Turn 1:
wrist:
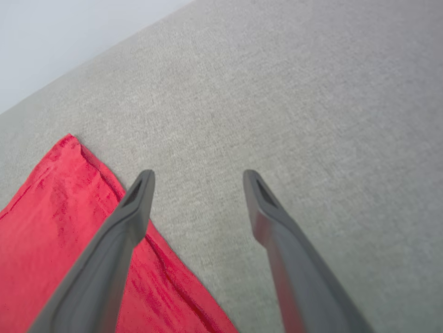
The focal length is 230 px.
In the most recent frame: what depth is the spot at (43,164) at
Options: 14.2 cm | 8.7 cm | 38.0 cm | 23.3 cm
23.3 cm
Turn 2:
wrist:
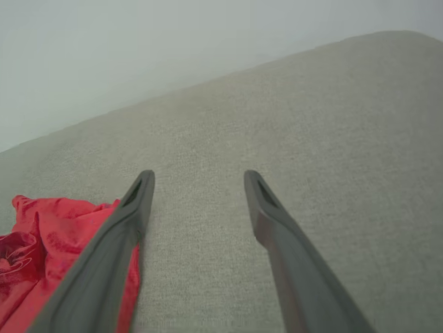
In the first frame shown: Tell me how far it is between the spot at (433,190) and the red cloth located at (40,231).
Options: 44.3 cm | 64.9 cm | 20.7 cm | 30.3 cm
30.3 cm
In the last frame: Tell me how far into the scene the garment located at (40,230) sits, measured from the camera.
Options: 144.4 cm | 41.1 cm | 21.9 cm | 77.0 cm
21.9 cm
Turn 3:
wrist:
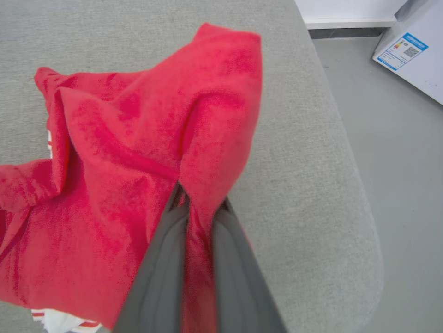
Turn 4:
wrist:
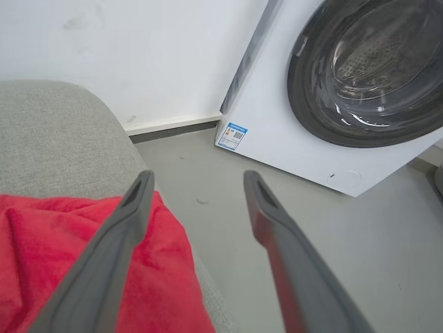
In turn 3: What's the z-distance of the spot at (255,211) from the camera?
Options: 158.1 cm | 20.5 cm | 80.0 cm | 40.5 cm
20.5 cm
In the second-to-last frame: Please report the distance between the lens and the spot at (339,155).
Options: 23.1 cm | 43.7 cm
23.1 cm
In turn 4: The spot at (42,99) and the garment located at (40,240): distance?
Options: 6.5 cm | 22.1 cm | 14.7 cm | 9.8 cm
22.1 cm
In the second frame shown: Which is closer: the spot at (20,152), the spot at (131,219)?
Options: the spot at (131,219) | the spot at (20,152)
the spot at (131,219)
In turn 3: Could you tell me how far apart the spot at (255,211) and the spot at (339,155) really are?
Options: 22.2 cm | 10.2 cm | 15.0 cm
10.2 cm
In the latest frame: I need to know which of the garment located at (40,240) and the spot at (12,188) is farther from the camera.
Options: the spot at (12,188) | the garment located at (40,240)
the spot at (12,188)
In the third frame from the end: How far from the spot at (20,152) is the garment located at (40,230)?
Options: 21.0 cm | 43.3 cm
43.3 cm
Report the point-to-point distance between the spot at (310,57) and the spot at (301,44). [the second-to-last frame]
1.9 cm
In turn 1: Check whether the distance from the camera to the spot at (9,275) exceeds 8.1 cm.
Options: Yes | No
Yes
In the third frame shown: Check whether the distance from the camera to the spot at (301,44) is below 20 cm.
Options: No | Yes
No
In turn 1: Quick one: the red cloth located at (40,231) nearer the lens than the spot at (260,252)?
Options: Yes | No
No
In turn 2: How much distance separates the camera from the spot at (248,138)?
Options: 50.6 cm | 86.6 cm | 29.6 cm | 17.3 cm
29.6 cm
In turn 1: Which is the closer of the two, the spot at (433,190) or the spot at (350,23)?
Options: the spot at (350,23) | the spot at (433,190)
the spot at (433,190)
